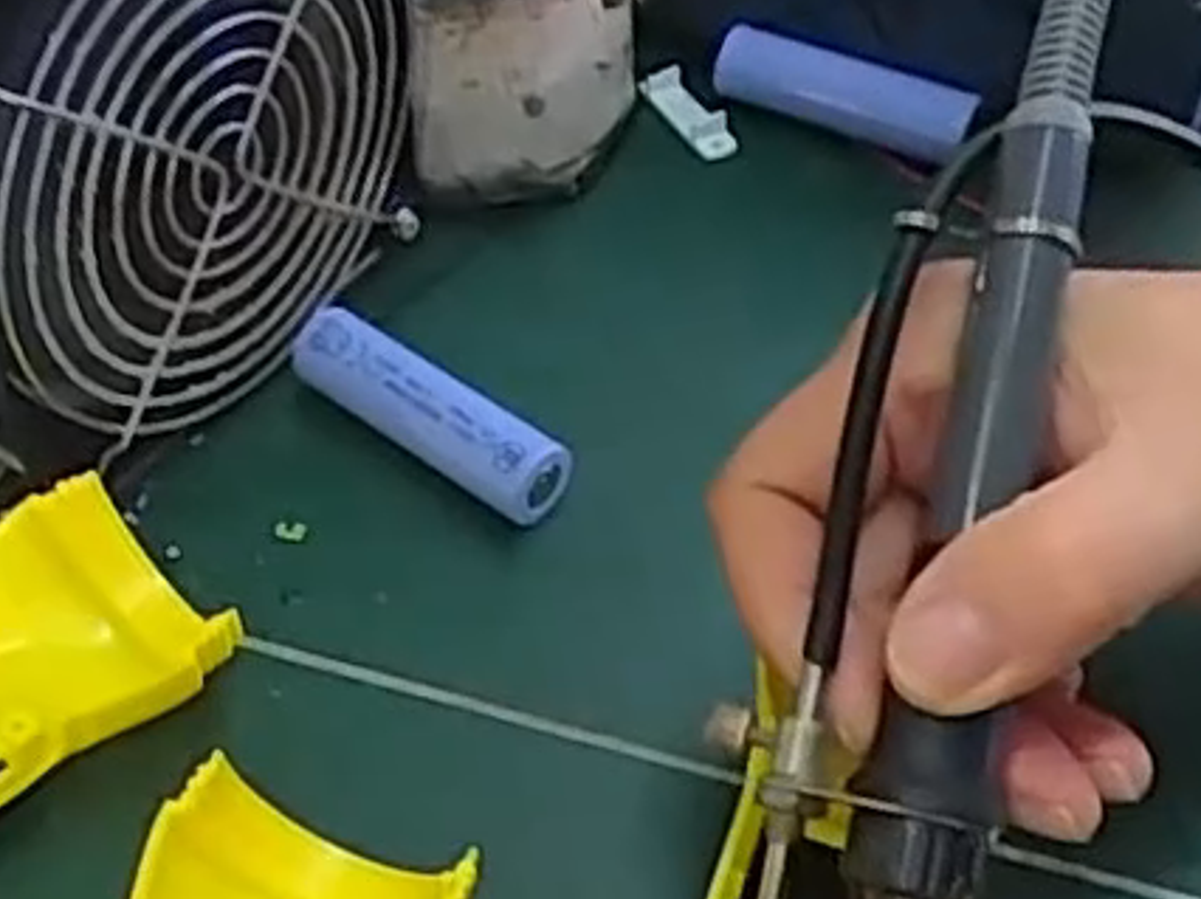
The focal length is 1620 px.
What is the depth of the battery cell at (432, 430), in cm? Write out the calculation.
Opposite edges: (300, 331), (561, 498)
Real span ~ 6.5 cm
Span in the image = sqrt((561 - 300)**2 + (498 - 331)**2) = 310 px
Distance = focal length * real span / span in the image = 1620 * 6.5 / 310 = 34.0 cm
